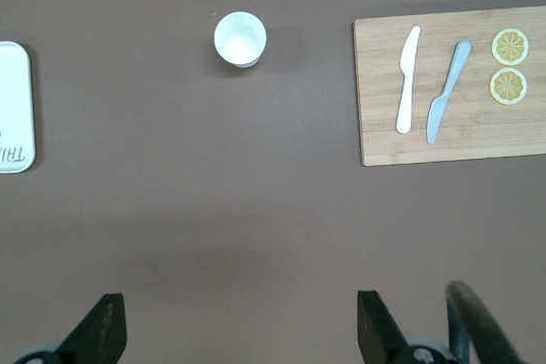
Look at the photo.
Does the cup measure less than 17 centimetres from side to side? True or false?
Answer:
true
